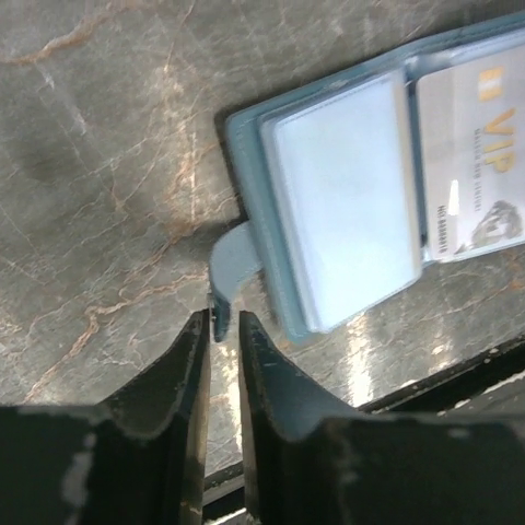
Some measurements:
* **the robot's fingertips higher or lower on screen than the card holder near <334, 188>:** Lower
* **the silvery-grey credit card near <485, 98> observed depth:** 182 mm
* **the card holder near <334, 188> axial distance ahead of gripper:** 58 mm
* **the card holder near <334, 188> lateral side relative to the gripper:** Right
